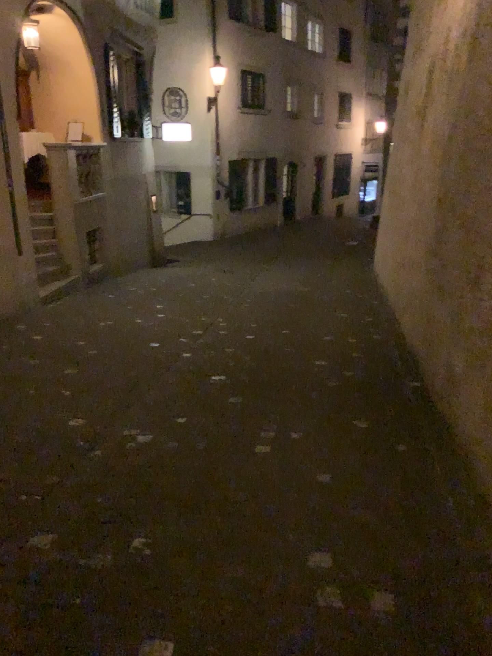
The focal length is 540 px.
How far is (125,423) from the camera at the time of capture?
353cm

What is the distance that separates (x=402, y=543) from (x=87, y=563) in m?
1.26

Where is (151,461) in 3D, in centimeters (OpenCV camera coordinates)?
(-52, 77, 298)

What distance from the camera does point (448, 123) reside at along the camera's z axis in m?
3.88

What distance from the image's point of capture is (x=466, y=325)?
2883 mm

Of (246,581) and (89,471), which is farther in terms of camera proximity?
(89,471)

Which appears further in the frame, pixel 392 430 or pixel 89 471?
pixel 392 430

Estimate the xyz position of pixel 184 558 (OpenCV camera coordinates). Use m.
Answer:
(-0.24, 0.93, 2.12)

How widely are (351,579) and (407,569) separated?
234 millimetres

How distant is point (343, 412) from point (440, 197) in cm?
168

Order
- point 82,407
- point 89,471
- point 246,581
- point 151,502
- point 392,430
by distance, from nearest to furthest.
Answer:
1. point 246,581
2. point 151,502
3. point 89,471
4. point 392,430
5. point 82,407

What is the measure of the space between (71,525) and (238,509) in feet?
2.42

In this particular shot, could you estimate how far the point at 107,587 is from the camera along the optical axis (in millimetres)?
1958

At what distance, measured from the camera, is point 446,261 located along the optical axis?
11.4ft

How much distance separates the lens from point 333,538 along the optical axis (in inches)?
88.5

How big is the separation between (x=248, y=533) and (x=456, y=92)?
316cm

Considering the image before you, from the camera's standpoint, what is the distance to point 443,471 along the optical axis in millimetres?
2799

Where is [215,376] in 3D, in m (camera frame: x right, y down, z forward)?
(-0.25, 0.46, 4.48)

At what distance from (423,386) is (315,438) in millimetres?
1234

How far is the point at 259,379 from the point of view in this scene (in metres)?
4.41

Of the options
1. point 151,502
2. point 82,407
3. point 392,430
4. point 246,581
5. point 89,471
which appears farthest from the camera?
point 82,407

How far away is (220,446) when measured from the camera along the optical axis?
3.16 meters
